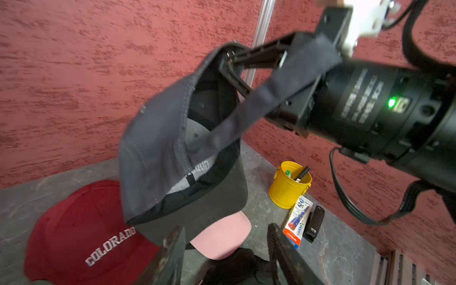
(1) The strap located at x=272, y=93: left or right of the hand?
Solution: right
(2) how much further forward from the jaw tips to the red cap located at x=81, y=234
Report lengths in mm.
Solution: ~109mm
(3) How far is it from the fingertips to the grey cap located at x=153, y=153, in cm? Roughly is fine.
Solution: ~16cm
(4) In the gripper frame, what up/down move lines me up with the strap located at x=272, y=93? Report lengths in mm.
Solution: up by 68mm
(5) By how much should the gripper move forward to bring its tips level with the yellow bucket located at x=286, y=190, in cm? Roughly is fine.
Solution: ~31cm
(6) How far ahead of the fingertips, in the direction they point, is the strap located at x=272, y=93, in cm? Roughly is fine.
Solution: ~4cm
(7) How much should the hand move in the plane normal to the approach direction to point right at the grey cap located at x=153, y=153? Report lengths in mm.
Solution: left by 97mm, down by 20mm
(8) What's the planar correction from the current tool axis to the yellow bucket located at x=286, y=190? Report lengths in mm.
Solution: right by 186mm, down by 258mm
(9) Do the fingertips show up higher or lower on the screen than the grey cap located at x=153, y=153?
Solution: lower
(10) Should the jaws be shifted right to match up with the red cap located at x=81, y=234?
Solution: nope
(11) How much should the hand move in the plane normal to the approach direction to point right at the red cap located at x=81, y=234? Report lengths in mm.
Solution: left by 241mm, down by 161mm
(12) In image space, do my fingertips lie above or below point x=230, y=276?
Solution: above
